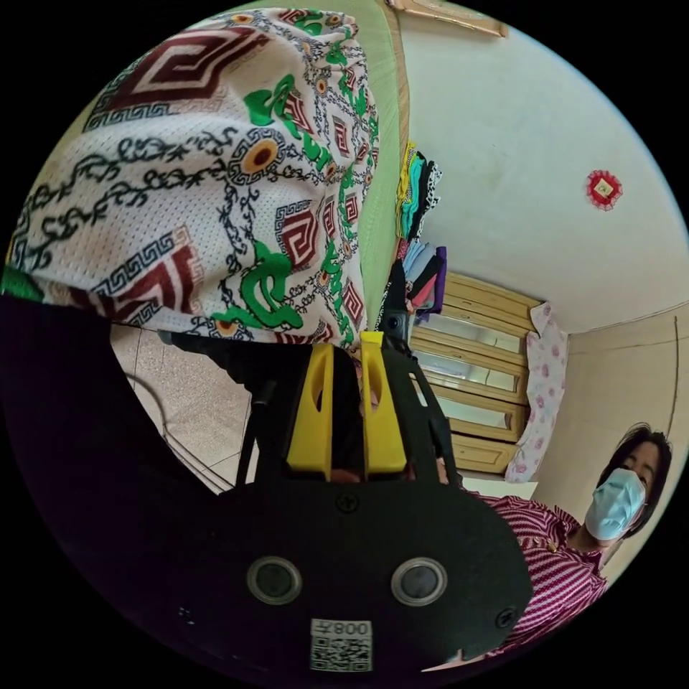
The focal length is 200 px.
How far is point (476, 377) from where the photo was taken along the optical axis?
5.952ft

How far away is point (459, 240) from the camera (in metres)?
1.44

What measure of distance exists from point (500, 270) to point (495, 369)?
1.01 m

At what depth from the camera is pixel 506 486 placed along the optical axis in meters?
1.47

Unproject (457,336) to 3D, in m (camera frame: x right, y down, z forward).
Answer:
(1.102, -0.140, 1.864)

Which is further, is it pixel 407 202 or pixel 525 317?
pixel 525 317

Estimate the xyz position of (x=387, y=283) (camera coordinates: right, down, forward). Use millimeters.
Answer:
(247, -432, 1242)

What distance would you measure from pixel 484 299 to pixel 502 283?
1.074 ft

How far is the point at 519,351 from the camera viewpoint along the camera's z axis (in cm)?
170.7

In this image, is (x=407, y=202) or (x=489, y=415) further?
(x=489, y=415)

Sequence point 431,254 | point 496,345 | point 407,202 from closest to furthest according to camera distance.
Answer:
point 407,202 → point 431,254 → point 496,345

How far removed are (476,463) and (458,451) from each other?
0.28m

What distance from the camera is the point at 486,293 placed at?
180.9cm

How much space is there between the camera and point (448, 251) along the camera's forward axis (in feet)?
5.42

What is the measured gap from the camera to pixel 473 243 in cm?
141.4

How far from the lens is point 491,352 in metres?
1.77

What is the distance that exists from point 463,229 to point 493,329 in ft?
3.54

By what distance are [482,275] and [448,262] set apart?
0.43 m

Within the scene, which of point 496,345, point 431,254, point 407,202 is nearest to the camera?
point 407,202

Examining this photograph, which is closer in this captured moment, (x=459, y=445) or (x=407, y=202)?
(x=407, y=202)

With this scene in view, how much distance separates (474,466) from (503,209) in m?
2.29

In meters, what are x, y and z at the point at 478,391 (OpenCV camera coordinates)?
(1.317, 0.415, 1.773)

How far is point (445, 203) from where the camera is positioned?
3.673 ft
